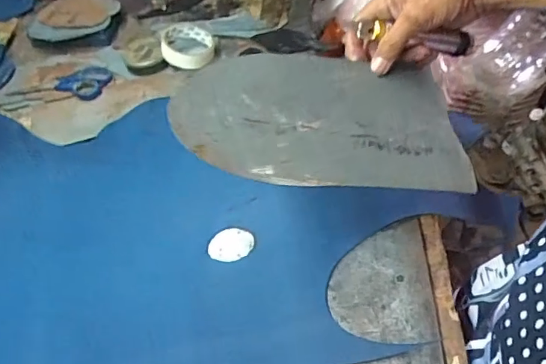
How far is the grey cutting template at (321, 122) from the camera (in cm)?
44.1
